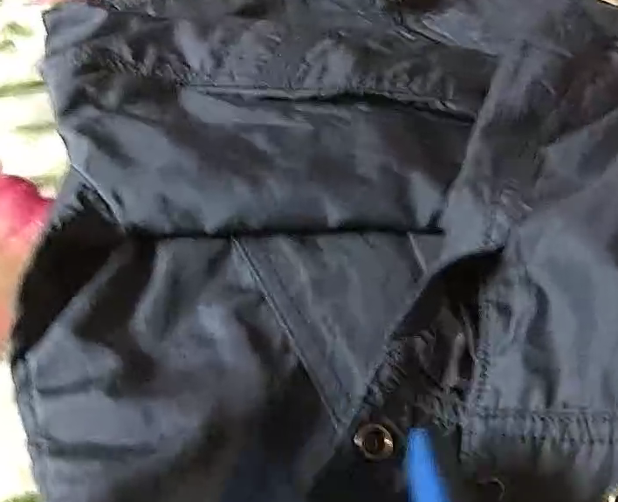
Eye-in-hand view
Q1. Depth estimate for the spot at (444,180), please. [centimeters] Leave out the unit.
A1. 20.4

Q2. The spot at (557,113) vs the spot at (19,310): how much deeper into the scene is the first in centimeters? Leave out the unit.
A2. 7.8

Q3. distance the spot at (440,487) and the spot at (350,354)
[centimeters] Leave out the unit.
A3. 7.1

